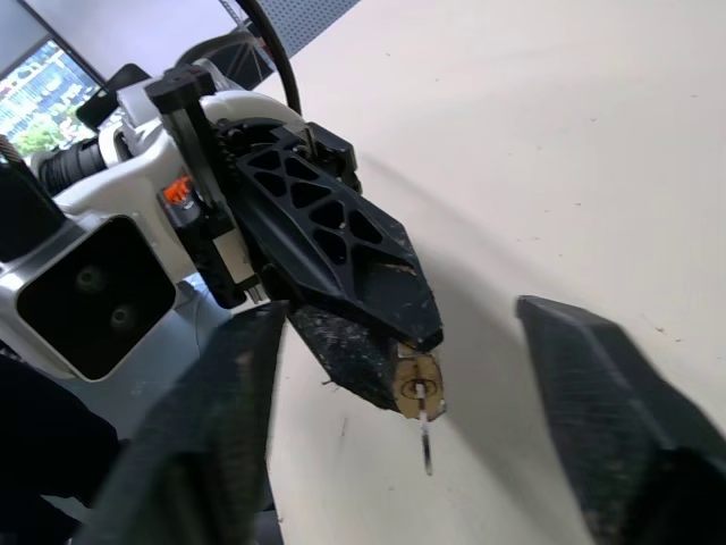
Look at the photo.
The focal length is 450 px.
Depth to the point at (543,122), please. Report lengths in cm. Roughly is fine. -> 23 centimetres
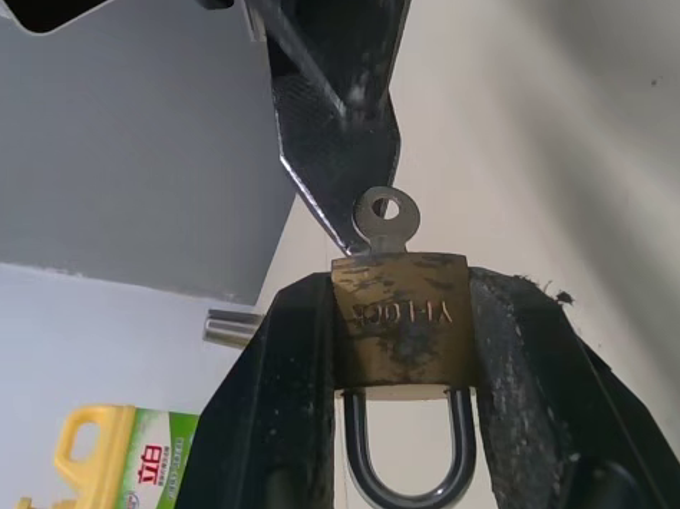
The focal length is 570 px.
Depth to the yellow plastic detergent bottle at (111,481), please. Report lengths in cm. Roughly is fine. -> 49 centimetres
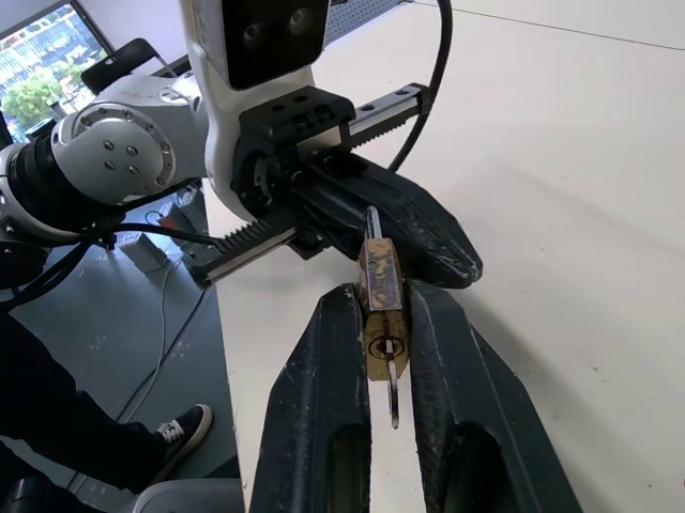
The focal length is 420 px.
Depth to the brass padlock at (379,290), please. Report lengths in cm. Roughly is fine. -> 9 centimetres
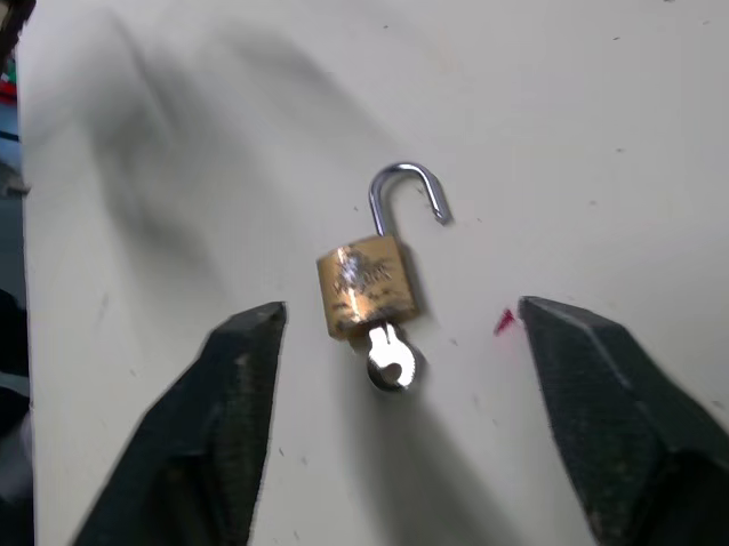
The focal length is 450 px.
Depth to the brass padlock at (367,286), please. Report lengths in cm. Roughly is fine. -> 11 centimetres
